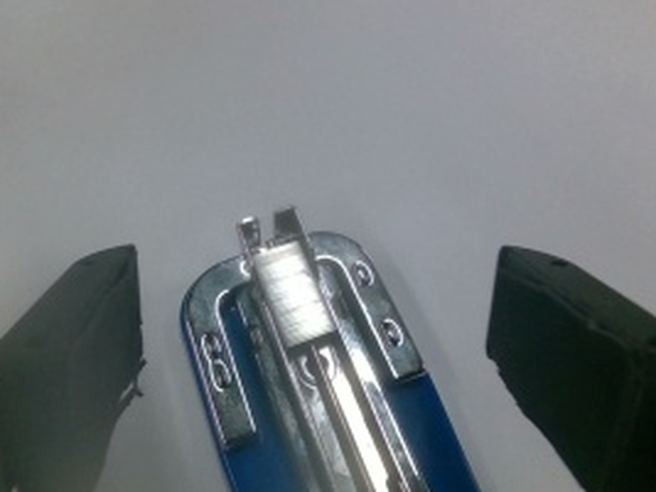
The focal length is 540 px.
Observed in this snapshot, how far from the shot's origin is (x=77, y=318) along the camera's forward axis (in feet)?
0.232

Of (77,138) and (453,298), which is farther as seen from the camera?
(77,138)

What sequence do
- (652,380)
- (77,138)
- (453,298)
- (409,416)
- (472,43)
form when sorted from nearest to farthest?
(652,380)
(409,416)
(453,298)
(77,138)
(472,43)

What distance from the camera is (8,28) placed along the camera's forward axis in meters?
0.207

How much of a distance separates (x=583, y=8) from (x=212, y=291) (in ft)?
0.610

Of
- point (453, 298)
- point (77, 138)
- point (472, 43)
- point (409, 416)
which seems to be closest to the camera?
point (409, 416)

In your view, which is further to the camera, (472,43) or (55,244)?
(472,43)

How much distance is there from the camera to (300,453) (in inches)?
4.57

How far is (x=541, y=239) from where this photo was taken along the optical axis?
17.2 cm

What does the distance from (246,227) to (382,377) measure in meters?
0.050

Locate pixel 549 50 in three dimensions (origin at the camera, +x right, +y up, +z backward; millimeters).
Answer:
(82, 73, -210)

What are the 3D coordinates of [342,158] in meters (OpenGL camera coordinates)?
(0.004, 0.030, -0.183)

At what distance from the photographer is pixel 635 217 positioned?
177 mm

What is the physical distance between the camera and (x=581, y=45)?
0.212 m

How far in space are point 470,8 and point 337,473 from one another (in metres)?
0.187

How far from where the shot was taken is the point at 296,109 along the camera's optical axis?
192 millimetres

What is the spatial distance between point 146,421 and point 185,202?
7.0 centimetres

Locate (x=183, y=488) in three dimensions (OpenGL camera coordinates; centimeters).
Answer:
(-3.7, -6.2, -13.3)

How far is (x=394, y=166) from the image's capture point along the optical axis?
0.183 metres

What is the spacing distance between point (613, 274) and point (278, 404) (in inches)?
4.31

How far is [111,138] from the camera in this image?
183mm

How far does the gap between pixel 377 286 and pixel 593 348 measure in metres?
0.071
